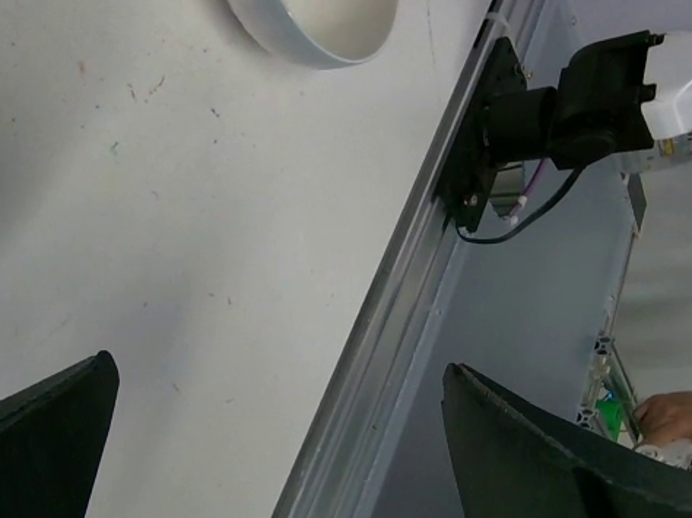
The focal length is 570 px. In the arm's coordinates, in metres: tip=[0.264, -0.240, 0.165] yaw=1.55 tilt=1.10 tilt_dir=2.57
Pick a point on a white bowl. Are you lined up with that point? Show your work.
White bowl: at (320, 9)
Where the gripper would land if lowered straight down: (41, 338)
Gap right in the image ≈ 0.159 m
Gap up in the image ≈ 0.199 m
Image right, in the arm's axes = (cos(yaw), sin(yaw)) = (cos(1.55), sin(1.55)) = (0.021, 1.000)
Image up, in the arm's axes = (-sin(yaw), cos(yaw)) = (-1.000, 0.021)
Move = gap right × image right + gap up × image up = 0.159 × (0.021, 1.000) + 0.199 × (-1.000, 0.021) = (-0.196, 0.163) m
Target = tip + move = (0.264, -0.240) + (-0.196, 0.163) = (0.068, -0.077) m
Distance to move = √((-0.196)² + 0.163²) = 0.255 m
Lined up (within 0.02 m)? 0.255 ≥ 0.02, so no
